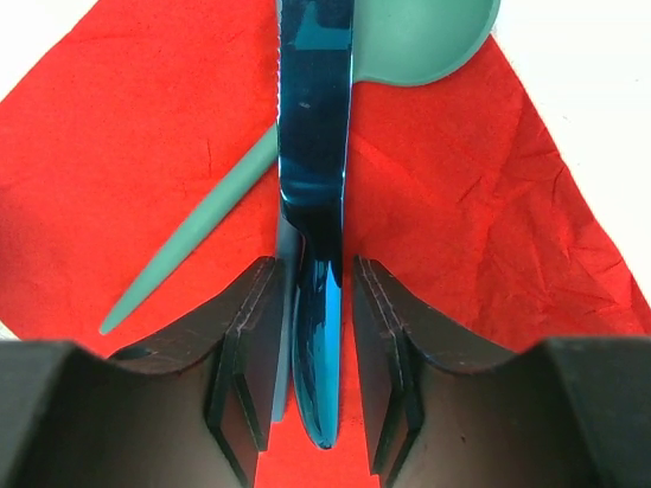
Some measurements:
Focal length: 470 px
In photo terms, if a rope tied to the red napkin @ (134, 115) is pulled rightwards, does the red napkin @ (134, 115) move away from the centre or toward the centre? Return JSON. Answer: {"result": "toward the centre"}
If only the left half of the picture were kept, would the part of the red napkin @ (134, 115) be cropped out? Return JSON. Answer: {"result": "no"}
